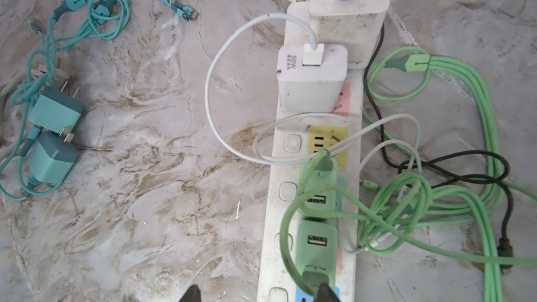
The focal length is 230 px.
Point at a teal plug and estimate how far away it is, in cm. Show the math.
Pixel: (56, 112)
Opposite edges: (47, 129), (66, 95)
Apparent size = sqrt((66 - 47)^2 + (129 - 95)^2) = 39 px
Physical size ≈ 4.5 cm
Distance = focal length * physical size / apparent size = 230 * 4.5 / 39 = 26.5 cm
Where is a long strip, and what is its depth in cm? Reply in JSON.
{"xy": [276, 271], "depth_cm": 19.3}
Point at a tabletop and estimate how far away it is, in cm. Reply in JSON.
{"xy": [149, 228], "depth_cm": 25.6}
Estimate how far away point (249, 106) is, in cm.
25.9
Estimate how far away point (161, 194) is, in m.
0.261
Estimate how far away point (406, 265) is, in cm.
20.1
